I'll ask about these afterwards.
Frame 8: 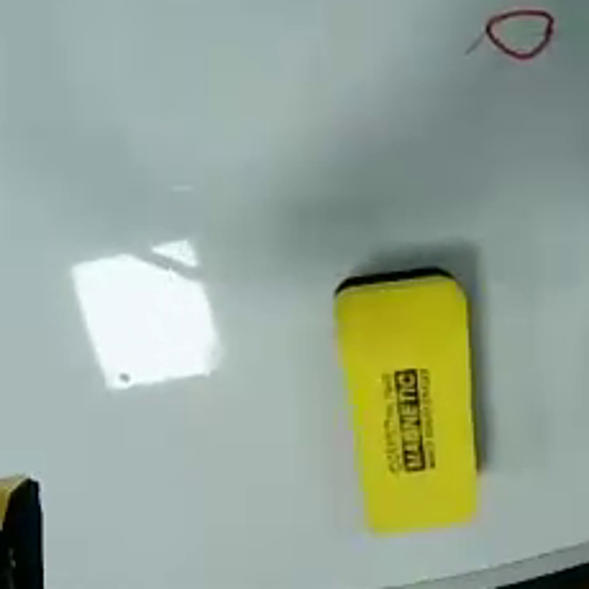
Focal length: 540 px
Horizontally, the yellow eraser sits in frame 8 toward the right.
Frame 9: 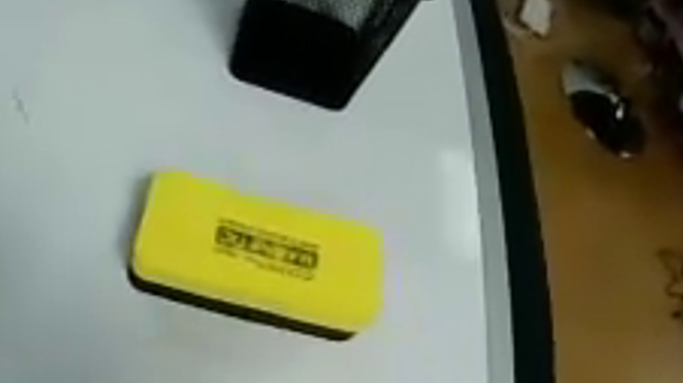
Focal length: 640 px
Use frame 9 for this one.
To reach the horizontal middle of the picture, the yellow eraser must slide right.
